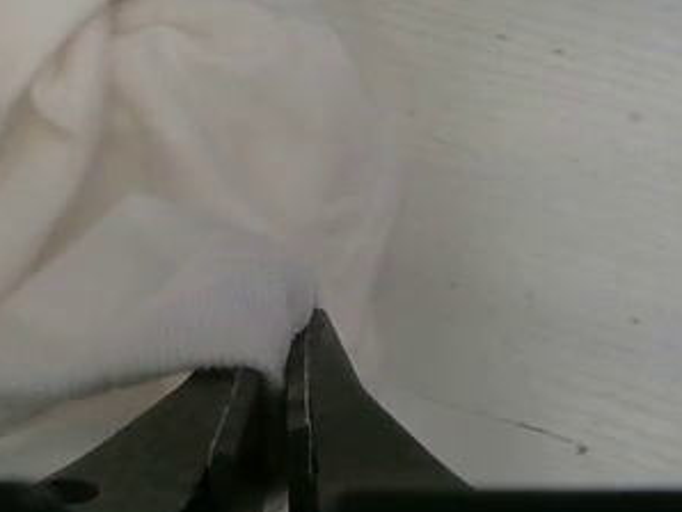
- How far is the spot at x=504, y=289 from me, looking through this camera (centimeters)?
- 22.4 centimeters.
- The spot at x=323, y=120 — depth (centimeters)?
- 19.9 centimeters.
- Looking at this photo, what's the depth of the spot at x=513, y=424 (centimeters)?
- 22.8 centimeters.
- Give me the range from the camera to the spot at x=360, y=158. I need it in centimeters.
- 20.3 centimeters.
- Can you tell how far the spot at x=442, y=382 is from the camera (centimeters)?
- 22.9 centimeters.
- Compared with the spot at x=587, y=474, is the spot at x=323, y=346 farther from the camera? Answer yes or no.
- No.
